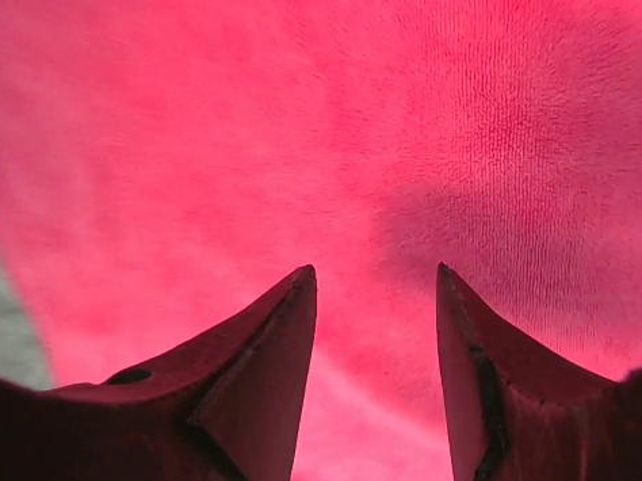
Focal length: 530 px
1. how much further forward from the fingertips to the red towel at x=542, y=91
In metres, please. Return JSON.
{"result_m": 0.050}
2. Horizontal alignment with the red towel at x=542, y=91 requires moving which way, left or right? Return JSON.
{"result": "right"}
